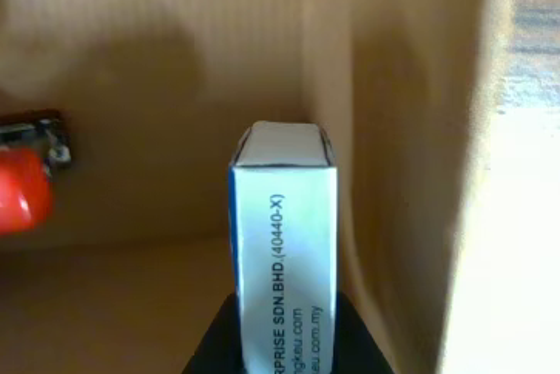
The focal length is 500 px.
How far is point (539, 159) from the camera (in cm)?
19.2
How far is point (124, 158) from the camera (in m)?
0.16
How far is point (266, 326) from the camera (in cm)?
7.1
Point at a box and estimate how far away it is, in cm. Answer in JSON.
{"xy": [284, 172], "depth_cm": 6.3}
